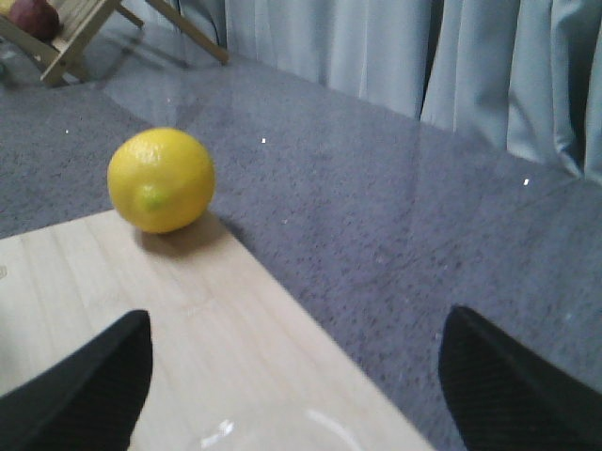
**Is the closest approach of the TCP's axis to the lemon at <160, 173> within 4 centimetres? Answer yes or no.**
No.

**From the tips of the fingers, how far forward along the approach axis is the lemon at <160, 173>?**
Approx. 6.4 inches.

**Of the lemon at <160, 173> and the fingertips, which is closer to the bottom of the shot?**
The fingertips.

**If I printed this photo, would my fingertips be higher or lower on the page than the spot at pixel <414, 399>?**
Higher.

